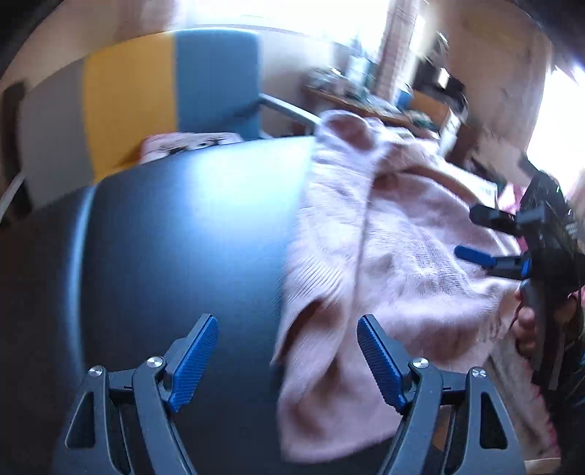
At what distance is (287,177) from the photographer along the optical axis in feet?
1.21

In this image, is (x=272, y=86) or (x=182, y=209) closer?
(x=182, y=209)

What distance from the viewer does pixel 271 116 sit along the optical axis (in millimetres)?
1203

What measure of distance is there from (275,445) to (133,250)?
264mm

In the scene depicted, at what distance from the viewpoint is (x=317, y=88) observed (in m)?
1.05

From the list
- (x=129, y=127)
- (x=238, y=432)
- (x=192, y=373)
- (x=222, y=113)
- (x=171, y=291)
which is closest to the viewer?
(x=192, y=373)

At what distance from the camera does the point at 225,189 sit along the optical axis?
12.90 inches

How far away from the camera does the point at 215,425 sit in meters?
0.14

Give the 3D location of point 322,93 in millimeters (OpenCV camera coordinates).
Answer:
(200, -894, 1018)

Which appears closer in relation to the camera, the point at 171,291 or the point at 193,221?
the point at 171,291

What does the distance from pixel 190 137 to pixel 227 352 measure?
0.84 metres

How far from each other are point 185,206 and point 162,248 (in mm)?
79

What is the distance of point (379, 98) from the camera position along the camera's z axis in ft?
3.91

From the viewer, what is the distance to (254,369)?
176 millimetres

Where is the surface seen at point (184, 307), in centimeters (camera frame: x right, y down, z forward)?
(-10.2, 5.3, 20.3)

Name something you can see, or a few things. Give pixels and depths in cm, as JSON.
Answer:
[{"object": "dark table", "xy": [176, 226], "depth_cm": 26.8}, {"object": "blue chair", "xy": [219, 84], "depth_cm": 70.2}]

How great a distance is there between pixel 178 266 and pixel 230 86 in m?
0.88

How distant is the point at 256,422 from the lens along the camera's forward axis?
0.15 meters
